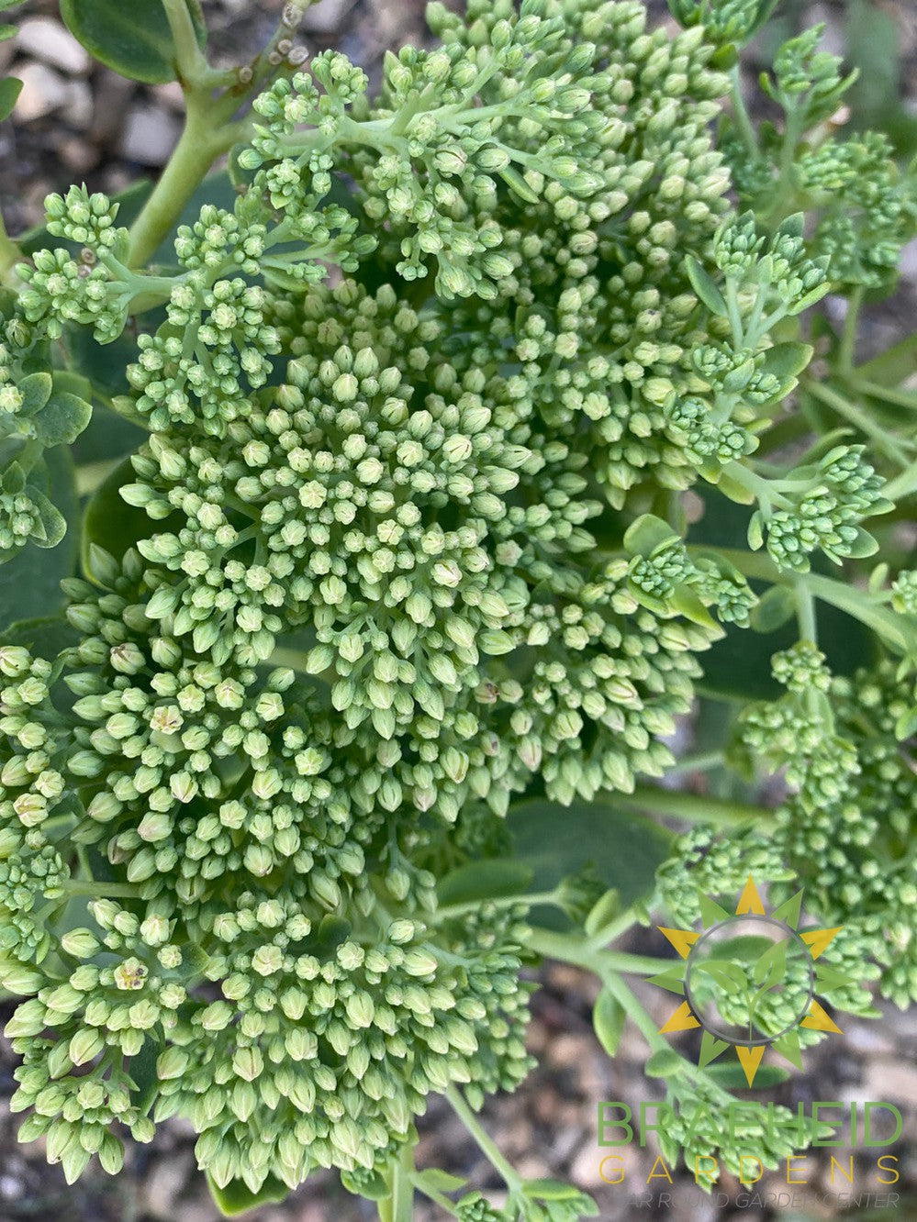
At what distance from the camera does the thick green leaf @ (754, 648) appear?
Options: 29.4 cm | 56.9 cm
29.4 cm
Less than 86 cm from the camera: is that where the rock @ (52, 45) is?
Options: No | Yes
Yes
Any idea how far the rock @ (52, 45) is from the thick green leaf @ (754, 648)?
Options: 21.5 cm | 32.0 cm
21.5 cm
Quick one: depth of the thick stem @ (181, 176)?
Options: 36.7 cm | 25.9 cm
25.9 cm
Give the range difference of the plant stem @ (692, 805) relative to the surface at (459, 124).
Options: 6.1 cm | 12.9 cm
6.1 cm
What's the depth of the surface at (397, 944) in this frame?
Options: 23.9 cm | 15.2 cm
23.9 cm
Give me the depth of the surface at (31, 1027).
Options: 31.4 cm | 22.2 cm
22.2 cm
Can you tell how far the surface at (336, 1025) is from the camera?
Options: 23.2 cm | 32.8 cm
23.2 cm
